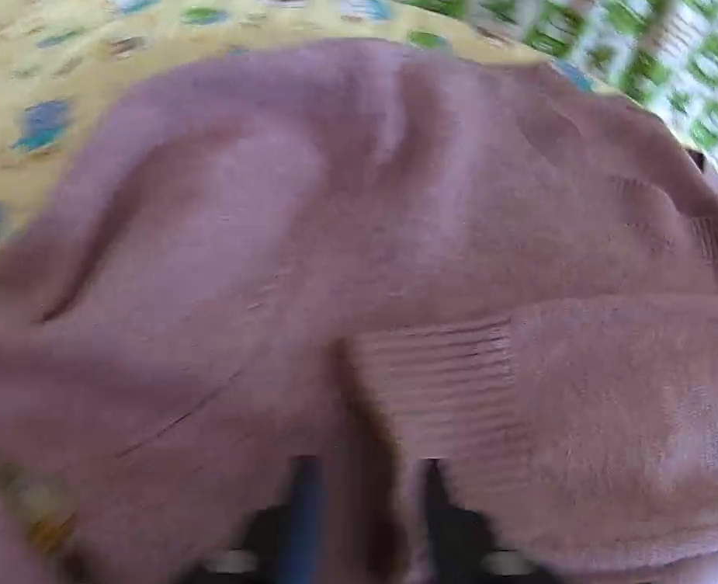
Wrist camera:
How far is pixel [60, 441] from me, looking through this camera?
Depth: 11.0 cm.
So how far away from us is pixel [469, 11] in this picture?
25.8 cm from the camera.
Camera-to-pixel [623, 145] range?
I'd say 23.4 cm.
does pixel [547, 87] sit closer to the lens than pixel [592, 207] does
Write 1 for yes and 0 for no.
0
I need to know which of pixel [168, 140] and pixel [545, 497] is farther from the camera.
I think pixel [168, 140].
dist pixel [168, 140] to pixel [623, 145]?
The distance is about 23.1 cm.
